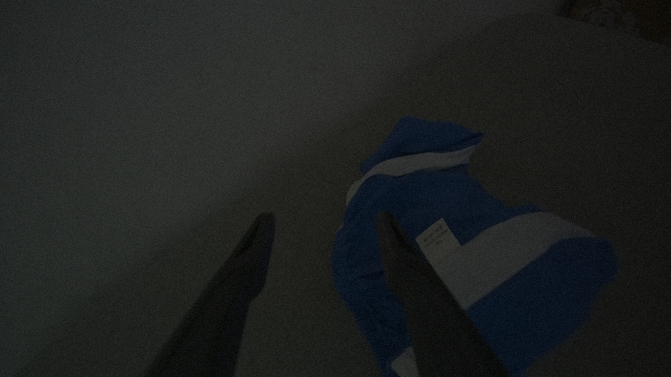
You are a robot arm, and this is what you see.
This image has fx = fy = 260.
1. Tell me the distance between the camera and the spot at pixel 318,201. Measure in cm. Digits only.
33.0
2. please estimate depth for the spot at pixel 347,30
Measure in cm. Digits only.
37.4
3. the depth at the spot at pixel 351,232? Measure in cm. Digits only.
24.4
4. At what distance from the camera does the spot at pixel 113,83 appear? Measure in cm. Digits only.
27.4
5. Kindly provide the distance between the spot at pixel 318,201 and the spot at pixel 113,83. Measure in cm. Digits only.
26.6
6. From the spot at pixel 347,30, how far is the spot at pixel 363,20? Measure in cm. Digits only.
3.1
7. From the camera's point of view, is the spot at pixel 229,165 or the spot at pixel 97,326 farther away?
spot at pixel 229,165
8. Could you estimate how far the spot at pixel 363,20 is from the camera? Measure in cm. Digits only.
37.8
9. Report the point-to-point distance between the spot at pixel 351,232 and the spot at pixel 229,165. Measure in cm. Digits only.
27.7
